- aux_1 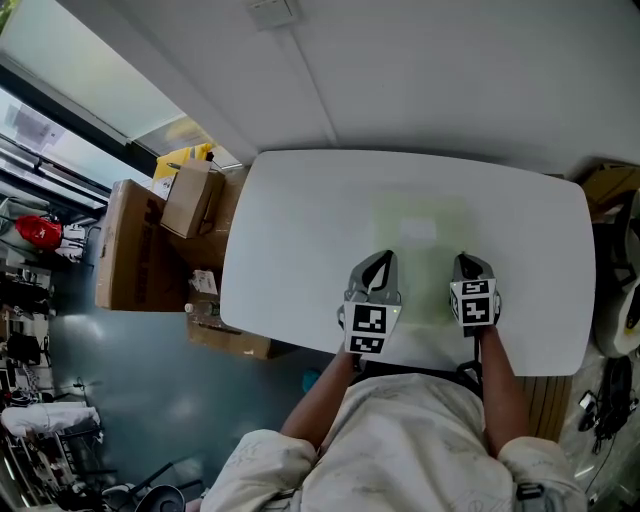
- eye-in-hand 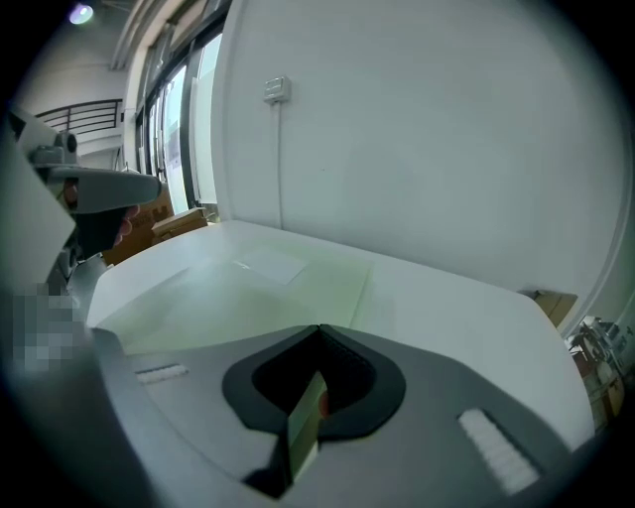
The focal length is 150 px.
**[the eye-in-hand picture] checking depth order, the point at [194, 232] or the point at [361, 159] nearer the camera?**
the point at [361, 159]

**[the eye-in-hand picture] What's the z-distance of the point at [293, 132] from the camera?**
41.6 centimetres

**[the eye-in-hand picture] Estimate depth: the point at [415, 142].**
31.1 centimetres

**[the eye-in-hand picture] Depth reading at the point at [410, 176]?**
35.5 centimetres

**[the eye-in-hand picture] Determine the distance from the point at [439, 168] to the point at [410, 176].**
8.6 centimetres

